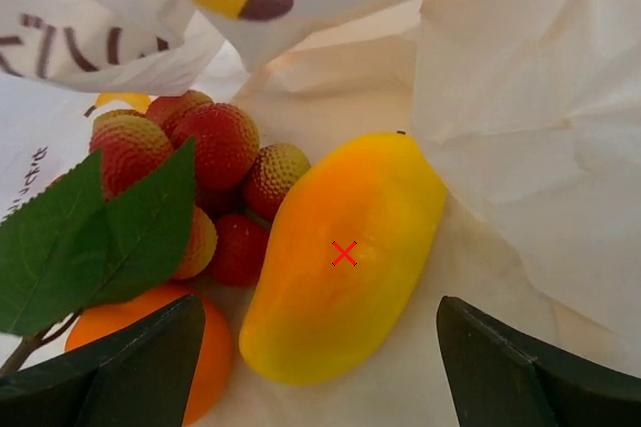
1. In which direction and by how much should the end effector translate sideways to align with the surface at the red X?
0.9 cm right
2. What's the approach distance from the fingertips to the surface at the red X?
2.3 cm
